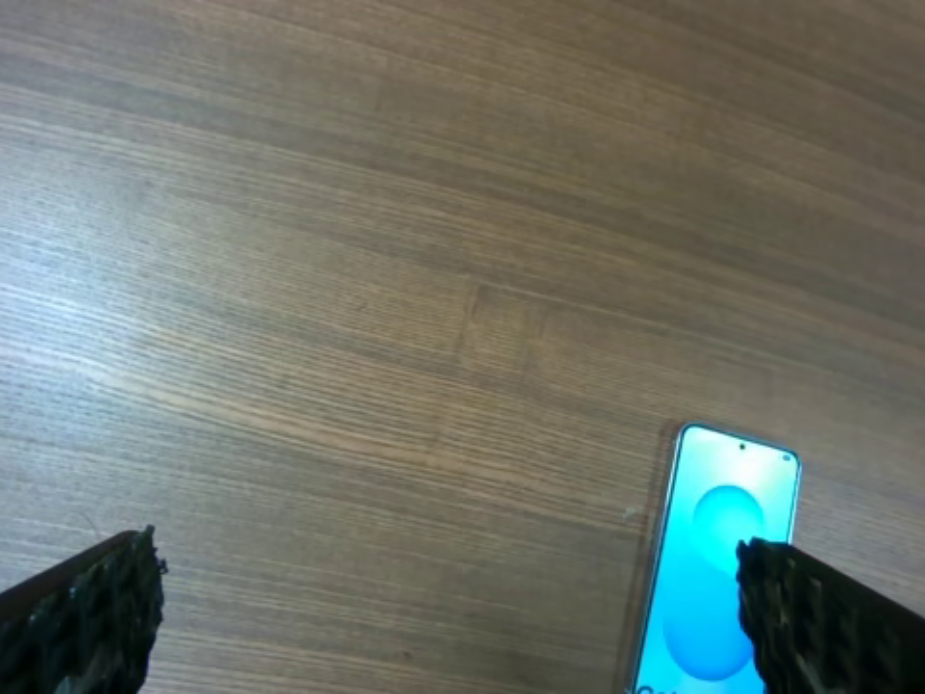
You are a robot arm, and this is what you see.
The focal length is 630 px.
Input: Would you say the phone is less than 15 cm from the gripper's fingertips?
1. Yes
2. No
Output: 2
